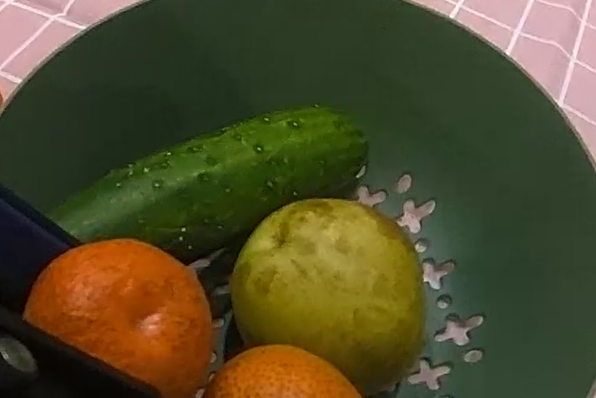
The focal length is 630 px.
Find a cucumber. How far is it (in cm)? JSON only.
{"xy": [202, 194], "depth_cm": 18.9}
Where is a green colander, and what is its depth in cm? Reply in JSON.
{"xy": [480, 167], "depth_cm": 23.1}
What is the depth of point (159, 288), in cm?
13.7
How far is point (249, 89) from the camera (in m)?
0.247
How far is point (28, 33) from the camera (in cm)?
31.1
